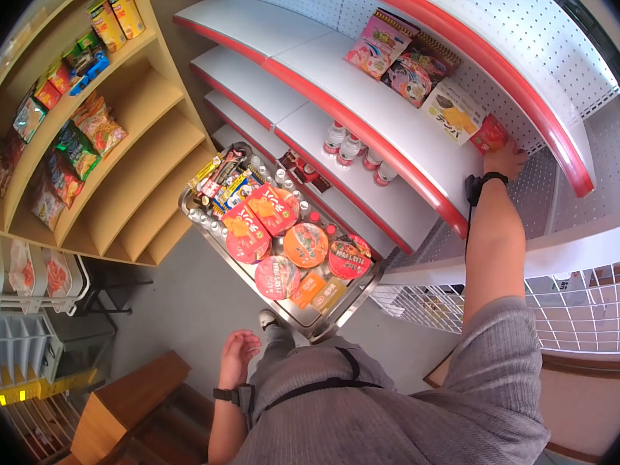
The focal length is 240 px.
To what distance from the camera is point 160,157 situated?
0.893m

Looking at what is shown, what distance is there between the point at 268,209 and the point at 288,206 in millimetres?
61

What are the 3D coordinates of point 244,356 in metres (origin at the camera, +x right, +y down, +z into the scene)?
(-0.167, 0.313, 0.529)

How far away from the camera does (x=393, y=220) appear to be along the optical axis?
0.813 metres

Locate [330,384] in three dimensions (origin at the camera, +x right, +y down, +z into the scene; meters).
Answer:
(0.039, 0.298, 0.398)

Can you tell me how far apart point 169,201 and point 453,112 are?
1394mm

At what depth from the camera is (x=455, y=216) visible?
0.479 metres

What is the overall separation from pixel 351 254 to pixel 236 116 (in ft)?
3.249

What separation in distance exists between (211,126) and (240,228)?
1.233m

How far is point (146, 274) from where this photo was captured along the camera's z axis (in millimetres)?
1372

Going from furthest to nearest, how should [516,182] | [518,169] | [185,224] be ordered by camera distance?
[185,224]
[516,182]
[518,169]

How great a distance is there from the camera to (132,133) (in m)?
0.646

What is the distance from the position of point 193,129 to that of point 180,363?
4.735 ft

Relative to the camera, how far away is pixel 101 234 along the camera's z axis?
797 mm

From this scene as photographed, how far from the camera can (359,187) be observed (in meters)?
0.811

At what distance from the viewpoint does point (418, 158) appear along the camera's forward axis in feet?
1.617

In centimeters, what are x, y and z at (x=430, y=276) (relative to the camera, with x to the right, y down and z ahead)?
(37.5, 13.8, 66.7)

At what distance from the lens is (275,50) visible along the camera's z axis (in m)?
0.518

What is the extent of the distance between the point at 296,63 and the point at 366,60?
188 mm

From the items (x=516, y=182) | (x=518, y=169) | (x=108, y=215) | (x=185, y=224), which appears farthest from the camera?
(x=185, y=224)

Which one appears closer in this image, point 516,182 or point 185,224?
point 516,182

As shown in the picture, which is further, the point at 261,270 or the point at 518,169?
the point at 261,270

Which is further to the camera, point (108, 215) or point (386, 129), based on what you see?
point (108, 215)
